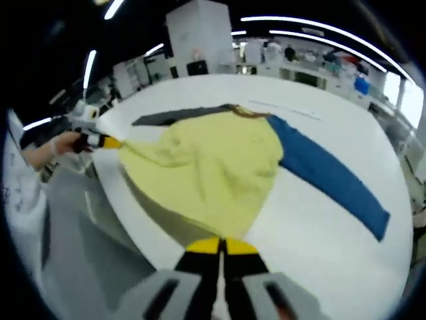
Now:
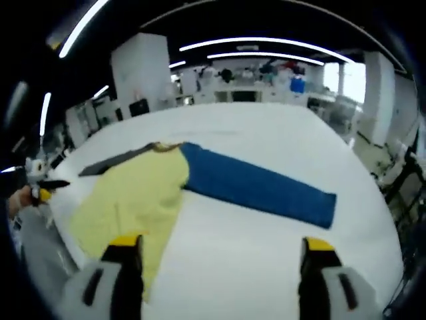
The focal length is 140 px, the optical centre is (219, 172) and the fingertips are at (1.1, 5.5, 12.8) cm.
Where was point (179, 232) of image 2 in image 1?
[273, 206]
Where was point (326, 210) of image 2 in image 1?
[381, 224]
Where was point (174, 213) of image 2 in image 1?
[266, 184]
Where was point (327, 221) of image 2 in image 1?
[380, 234]
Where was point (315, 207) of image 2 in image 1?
[375, 218]
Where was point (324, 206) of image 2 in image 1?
[381, 220]
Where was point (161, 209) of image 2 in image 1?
[252, 176]
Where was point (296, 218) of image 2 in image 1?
[363, 223]
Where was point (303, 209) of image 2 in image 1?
[367, 216]
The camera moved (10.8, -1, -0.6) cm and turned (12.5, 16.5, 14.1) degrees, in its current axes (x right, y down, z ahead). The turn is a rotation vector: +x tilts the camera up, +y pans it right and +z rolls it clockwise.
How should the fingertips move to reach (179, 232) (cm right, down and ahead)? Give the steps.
Same point in image 1: (273, 206)
Lens distortion: too large to triangulate
Depth ≈ 20.1 cm
Right of the camera ≈ -6.3 cm
Down from the camera ≈ 9.5 cm
Offset = (right, down, depth) - fingertips = (-6.3, 9.5, 20.1) - (1.1, 5.5, 12.8) = (-7.4, 4.0, 7.3) cm
Between the fingers? no
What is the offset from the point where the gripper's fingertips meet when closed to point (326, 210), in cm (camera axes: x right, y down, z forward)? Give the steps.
Same point in image 1: (381, 224)
Lens distortion: too large to triangulate
Depth ≈ 18.6 cm
Right of the camera ≈ 18.9 cm
Down from the camera ≈ 6.7 cm
Offset = (right, down, depth) - fingertips = (18.9, 6.7, 18.6) - (1.1, 5.5, 12.8) = (17.8, 1.2, 5.8) cm
Between the fingers? no
